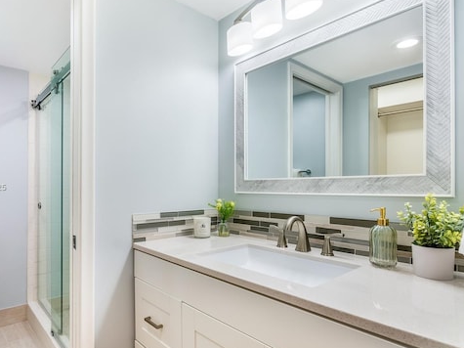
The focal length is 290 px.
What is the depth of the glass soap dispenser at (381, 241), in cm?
96.0
